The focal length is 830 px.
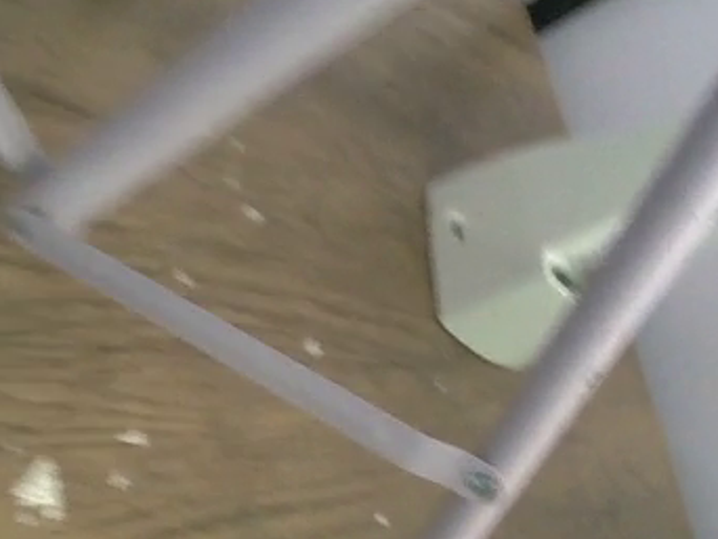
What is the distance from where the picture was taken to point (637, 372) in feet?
2.397

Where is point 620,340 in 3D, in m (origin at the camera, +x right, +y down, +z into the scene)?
(0.053, 0.015, 0.175)

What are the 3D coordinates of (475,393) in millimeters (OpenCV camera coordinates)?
(68, 73, 487)

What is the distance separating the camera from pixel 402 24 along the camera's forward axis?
0.601 m

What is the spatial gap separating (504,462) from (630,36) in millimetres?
754

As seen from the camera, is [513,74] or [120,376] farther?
[513,74]

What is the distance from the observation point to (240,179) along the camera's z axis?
38.4cm

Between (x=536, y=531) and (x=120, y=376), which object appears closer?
(x=120, y=376)

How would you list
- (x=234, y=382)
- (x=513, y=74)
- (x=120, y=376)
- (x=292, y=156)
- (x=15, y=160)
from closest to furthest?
1. (x=15, y=160)
2. (x=120, y=376)
3. (x=234, y=382)
4. (x=292, y=156)
5. (x=513, y=74)

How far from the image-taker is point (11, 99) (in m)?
0.294

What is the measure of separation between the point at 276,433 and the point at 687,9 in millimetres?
672

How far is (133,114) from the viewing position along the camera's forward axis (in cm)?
20.6

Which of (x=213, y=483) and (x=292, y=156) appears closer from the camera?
(x=213, y=483)

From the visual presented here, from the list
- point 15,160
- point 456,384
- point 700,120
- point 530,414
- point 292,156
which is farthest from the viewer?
point 456,384

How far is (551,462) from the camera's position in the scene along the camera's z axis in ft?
1.754

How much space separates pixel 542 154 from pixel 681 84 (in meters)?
0.396

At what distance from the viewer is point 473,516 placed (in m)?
0.198

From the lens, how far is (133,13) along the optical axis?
36.8 cm

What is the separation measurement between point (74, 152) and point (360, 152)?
280 millimetres

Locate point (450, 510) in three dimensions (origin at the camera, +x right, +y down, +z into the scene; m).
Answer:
(0.023, 0.060, 0.202)

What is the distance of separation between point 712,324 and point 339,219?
1.546 ft

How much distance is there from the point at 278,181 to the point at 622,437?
0.383 m

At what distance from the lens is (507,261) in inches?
18.55
